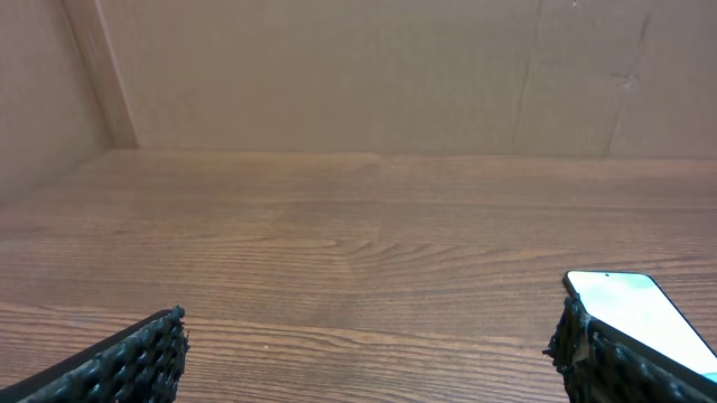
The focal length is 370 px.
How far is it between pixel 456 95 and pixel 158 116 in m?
0.52

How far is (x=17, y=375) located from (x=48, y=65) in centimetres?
50.6

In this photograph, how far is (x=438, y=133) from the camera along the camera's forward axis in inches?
23.61

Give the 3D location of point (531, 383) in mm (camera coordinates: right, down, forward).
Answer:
(122, 129, 257)

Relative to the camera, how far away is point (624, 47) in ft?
1.66

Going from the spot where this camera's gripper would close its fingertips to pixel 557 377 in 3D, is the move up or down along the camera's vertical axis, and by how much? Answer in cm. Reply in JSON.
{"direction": "down", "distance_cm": 9.3}

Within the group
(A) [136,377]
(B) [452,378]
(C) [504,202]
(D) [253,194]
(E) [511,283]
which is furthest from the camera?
(D) [253,194]

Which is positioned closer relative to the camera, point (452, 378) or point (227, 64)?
point (452, 378)

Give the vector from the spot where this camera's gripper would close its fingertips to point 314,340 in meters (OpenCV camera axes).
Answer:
(-0.036, 0.079, 0.200)

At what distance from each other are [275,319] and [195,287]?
0.10m

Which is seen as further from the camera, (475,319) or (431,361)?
(475,319)

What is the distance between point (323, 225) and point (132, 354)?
1.211ft

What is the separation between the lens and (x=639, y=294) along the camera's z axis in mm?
314

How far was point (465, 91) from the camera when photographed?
22.13 inches

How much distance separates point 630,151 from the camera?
575 mm

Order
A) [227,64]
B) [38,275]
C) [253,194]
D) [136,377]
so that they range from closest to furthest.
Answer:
[136,377] < [38,275] < [253,194] < [227,64]

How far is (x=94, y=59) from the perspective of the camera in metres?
0.61

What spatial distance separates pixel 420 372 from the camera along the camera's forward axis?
26.7 centimetres

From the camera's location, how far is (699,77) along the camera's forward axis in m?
0.51

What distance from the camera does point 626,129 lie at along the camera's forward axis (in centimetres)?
56.0

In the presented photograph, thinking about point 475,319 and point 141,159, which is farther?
point 141,159

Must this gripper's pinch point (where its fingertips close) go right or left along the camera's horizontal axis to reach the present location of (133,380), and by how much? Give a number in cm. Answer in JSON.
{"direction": "left", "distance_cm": 4.5}

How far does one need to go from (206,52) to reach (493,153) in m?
0.49

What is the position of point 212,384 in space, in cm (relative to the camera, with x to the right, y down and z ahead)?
(-10.8, 13.3, 26.4)

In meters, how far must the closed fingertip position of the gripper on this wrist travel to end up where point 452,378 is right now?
0.20

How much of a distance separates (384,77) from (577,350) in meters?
0.53

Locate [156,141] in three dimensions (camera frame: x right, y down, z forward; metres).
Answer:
(-0.378, -0.113, 0.673)
